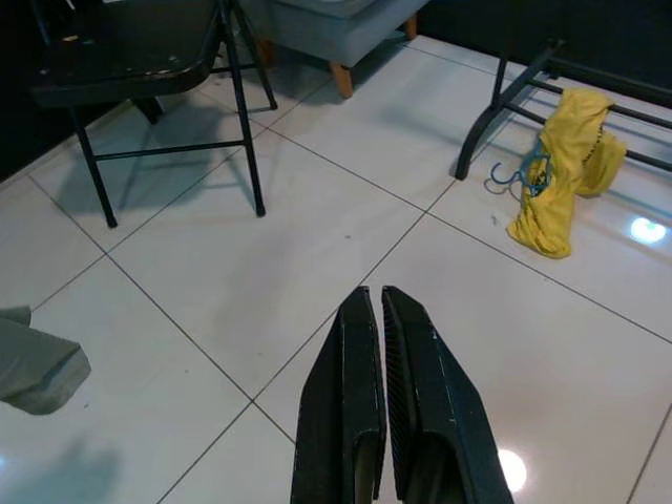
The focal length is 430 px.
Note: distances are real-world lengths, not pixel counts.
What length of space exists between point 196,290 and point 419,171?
1.948 feet

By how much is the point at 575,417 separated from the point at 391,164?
66.8cm

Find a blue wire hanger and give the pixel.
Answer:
[520, 176]

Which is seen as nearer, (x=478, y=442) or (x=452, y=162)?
(x=478, y=442)

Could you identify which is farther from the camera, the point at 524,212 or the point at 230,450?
the point at 524,212

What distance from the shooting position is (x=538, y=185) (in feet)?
3.05

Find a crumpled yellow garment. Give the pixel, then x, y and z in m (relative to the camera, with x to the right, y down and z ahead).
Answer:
(562, 179), at (0.466, -0.146, 0.896)

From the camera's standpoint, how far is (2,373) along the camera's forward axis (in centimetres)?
34.6

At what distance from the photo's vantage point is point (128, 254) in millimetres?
1013

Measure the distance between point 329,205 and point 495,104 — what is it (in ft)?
1.43

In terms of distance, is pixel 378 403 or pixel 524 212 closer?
pixel 378 403

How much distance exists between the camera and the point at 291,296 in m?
0.90

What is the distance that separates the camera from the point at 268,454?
0.74 m

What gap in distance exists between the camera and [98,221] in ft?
3.57

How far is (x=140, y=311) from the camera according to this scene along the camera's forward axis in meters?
0.92

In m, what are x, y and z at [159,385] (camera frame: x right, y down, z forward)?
(-0.351, 0.267, 0.830)

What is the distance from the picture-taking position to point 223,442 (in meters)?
0.76

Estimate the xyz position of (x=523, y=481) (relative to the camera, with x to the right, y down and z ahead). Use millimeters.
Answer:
(290, 367, 675)

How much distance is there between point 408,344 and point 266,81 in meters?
1.23
